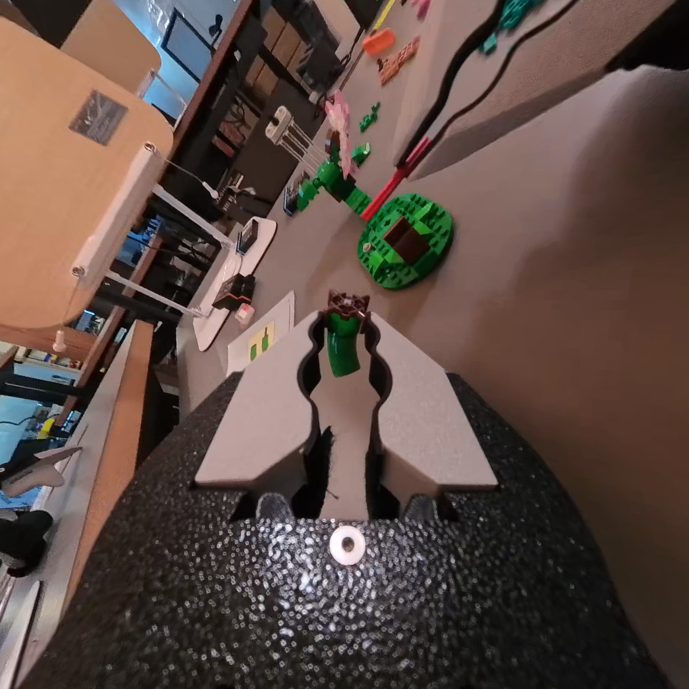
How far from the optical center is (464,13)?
8.7cm

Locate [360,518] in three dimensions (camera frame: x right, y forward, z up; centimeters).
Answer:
(0.9, 15.1, -9.1)

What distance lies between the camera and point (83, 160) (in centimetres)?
36.0

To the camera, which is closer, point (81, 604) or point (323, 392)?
point (81, 604)

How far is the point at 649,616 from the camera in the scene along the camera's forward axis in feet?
0.26

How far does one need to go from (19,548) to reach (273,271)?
0.41 meters

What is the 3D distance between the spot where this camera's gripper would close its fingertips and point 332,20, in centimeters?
461.5

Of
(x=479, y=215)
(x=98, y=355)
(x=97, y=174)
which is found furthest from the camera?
(x=98, y=355)

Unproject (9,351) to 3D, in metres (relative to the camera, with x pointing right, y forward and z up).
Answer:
(-2.154, 1.861, -0.047)

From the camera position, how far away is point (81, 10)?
1.04 metres

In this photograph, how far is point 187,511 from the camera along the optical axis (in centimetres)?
5.8

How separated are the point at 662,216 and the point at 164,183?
1762 millimetres

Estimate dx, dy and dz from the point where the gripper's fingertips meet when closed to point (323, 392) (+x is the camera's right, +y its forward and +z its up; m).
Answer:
(-0.016, 0.059, -0.050)

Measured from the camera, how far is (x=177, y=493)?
61 mm

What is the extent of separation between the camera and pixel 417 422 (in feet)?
0.25

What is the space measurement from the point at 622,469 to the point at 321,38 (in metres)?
0.66

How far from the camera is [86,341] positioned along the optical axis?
2280mm

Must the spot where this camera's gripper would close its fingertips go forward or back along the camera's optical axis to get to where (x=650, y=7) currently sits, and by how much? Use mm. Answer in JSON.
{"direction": "back", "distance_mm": 77}

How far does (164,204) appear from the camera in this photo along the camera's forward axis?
1.38 metres

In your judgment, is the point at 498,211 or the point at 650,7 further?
the point at 498,211

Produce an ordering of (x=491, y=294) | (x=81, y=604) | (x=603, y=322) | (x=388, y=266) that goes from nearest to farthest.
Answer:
(x=81, y=604) < (x=603, y=322) < (x=491, y=294) < (x=388, y=266)

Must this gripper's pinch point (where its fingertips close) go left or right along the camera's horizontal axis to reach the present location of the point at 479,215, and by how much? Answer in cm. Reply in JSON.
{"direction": "right", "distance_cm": 7.9}

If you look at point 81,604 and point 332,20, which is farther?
point 332,20

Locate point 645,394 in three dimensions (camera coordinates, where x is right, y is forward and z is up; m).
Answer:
(0.099, 0.095, -0.017)

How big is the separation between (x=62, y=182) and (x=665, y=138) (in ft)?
1.76

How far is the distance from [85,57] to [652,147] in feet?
5.66

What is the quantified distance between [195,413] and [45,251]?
0.41m
